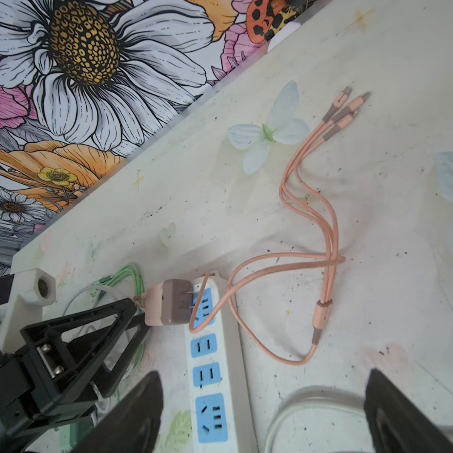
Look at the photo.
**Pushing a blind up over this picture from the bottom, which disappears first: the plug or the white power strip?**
the white power strip

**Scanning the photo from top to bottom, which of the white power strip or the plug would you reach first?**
the plug

